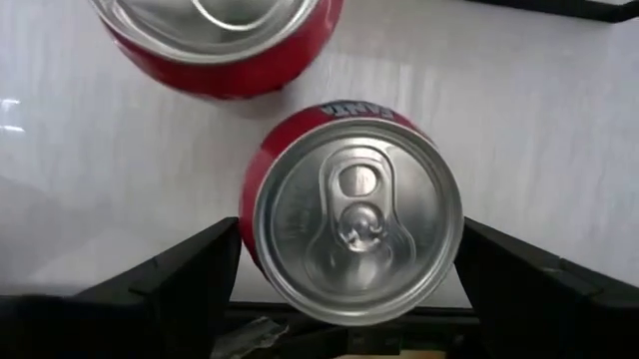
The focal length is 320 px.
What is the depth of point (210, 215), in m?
0.192
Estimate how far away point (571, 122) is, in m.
0.210
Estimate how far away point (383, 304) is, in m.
0.084
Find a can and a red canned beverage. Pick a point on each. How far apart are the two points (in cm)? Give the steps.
Can: pixel (351, 217), depth ≈ 8.2 cm
Red canned beverage: pixel (225, 49), depth ≈ 7.1 cm
Difference in the image plane ≈ 4.8 cm
Depth difference = 8.2 − 7.1 = 1.1 cm
Total distance = √(difference in the image plane² + depth difference²) = √(4.8² + 1.1²) = 4.9 cm
